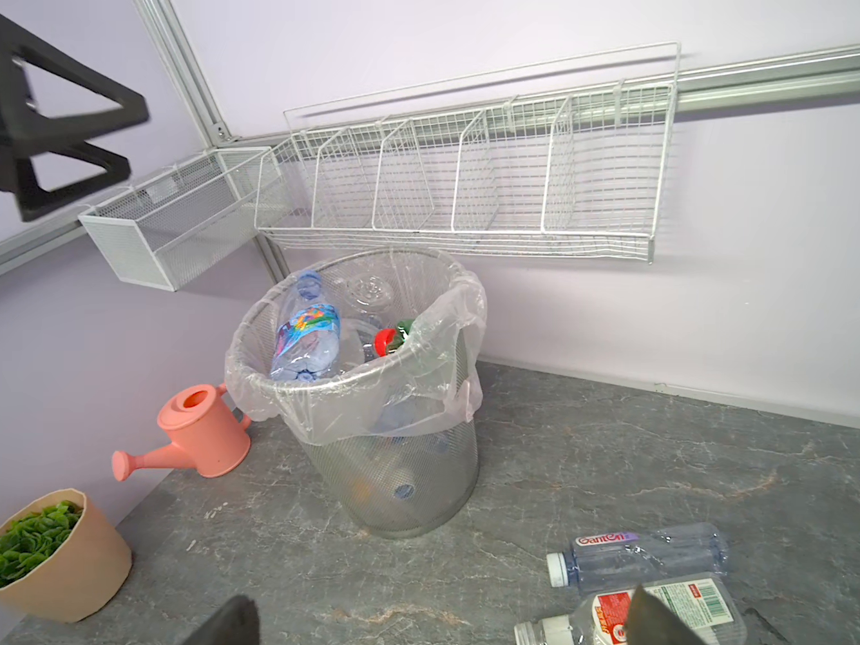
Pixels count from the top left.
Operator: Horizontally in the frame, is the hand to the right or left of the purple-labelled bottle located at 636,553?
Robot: left
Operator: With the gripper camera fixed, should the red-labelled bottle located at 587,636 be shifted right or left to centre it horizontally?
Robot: left
